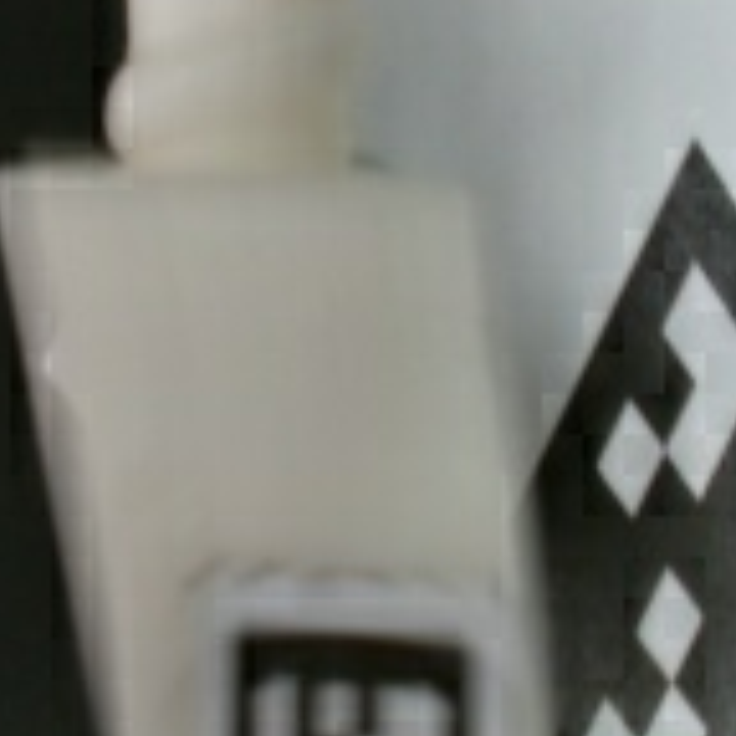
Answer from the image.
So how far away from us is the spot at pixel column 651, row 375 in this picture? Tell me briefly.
Somewhere near 10.4 cm.
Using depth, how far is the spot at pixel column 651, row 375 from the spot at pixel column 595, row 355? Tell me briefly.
~0.7 cm
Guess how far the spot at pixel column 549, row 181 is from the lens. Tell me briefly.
Close to 10.0 cm.
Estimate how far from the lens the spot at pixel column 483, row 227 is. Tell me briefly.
The spot at pixel column 483, row 227 sits about 9.9 cm away.
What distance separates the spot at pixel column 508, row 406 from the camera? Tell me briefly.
Looks like 10.2 cm.
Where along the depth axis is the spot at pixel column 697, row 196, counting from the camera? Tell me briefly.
Depth: 10.3 cm.
